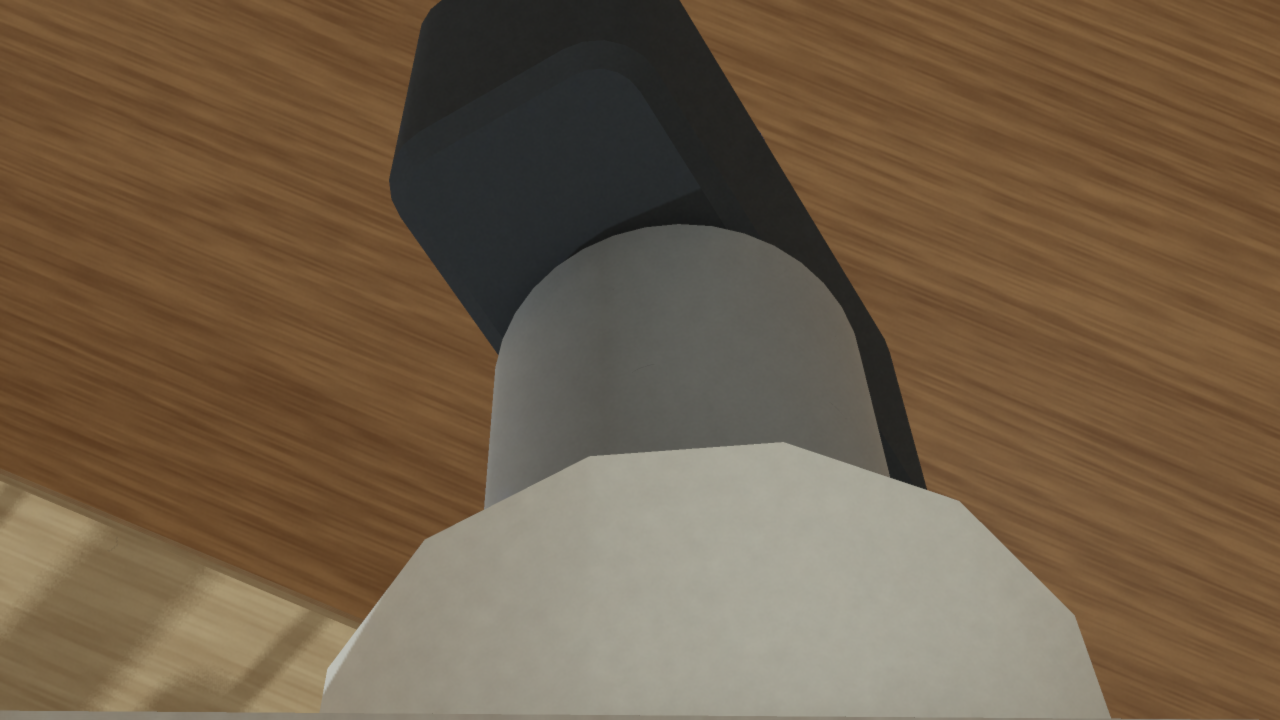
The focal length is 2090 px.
Q: Depth reading at the spot at pixel (555, 209)?
A: About 25.7 cm
Q: Depth reading at the spot at pixel (767, 281)?
A: About 24.6 cm
Q: Depth reading at the spot at pixel (407, 30)?
A: About 136.8 cm
Q: Depth reading at the spot at pixel (463, 514)?
A: About 133.3 cm
